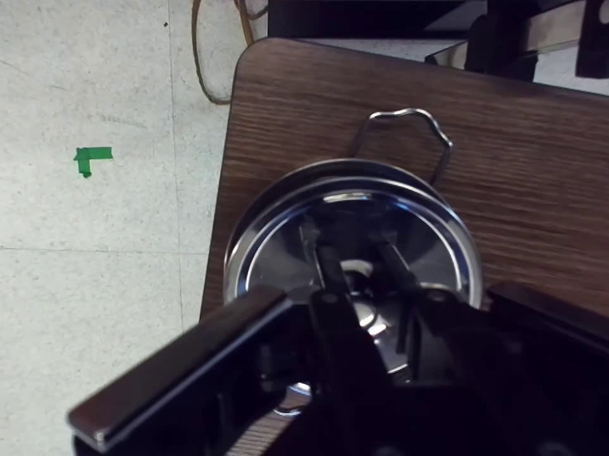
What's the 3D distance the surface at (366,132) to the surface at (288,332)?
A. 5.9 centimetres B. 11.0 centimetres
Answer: B.
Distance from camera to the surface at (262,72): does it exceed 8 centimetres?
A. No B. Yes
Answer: B.
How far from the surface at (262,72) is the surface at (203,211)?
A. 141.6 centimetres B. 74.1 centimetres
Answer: B.
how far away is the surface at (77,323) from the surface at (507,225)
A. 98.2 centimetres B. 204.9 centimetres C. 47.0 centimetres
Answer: A.
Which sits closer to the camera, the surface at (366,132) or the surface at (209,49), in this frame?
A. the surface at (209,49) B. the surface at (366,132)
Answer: B.
